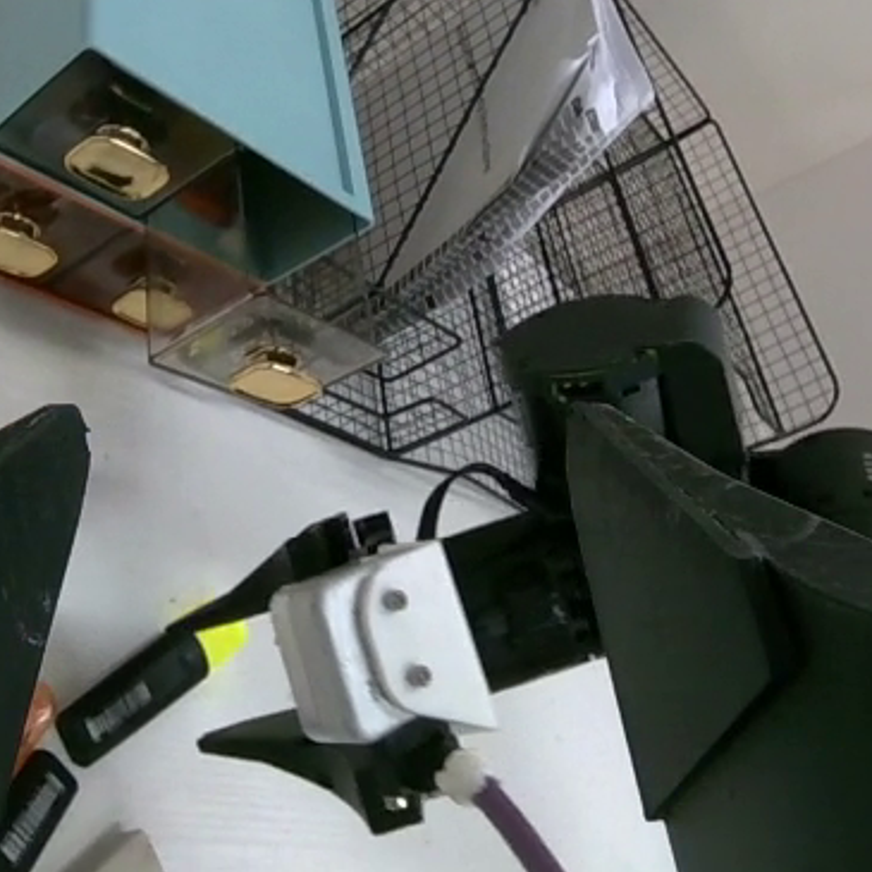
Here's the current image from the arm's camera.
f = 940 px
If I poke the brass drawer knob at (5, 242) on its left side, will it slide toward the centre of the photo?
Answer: Yes
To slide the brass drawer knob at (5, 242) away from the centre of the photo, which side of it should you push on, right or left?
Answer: Right
